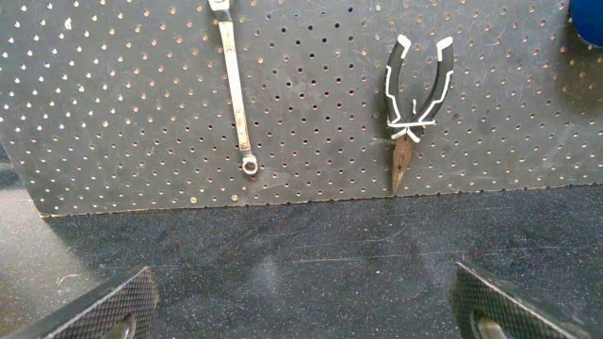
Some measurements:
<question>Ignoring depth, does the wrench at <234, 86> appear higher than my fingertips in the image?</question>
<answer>Yes.</answer>
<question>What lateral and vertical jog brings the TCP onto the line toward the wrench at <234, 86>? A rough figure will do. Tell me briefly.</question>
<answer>Needs 8 cm to the left and 1 cm up to point at the wrench at <234, 86>.</answer>
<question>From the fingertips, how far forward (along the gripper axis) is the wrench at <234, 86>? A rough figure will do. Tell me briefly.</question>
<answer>Estimated 25 cm.</answer>
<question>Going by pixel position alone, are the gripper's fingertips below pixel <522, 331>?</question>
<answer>No.</answer>
